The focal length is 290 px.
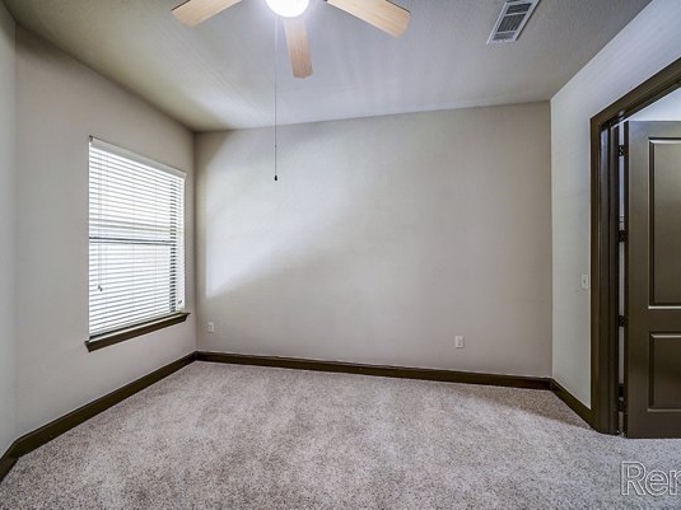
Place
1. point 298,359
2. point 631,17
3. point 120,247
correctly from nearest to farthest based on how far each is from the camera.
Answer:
point 631,17
point 120,247
point 298,359

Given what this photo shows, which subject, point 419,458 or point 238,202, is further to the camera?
point 238,202

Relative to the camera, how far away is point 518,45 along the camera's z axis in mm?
1915

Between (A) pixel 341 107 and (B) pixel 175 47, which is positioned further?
(A) pixel 341 107

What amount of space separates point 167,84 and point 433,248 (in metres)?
2.79

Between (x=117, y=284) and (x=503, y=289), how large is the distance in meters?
3.50

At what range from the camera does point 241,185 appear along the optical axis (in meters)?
3.36

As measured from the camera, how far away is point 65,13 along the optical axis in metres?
1.77

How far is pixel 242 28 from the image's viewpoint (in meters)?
1.84

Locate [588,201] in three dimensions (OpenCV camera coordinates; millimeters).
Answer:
(1881, -403, 2133)

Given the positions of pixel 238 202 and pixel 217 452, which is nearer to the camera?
pixel 217 452

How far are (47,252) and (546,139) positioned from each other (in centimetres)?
408

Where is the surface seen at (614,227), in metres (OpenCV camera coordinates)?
(1.90, -0.19, 1.95)

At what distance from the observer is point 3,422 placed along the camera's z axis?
175 cm

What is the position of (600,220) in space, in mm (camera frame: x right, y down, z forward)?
(1831, -241, 1982)

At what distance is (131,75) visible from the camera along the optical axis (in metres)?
2.39

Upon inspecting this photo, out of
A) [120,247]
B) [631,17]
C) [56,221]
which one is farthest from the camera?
[120,247]

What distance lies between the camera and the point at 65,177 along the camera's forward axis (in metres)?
2.15

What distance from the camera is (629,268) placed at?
1891 millimetres

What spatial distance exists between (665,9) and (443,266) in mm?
2094

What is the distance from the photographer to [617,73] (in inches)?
72.9

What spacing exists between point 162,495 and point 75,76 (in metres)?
2.84

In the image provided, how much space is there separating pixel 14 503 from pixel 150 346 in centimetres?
139
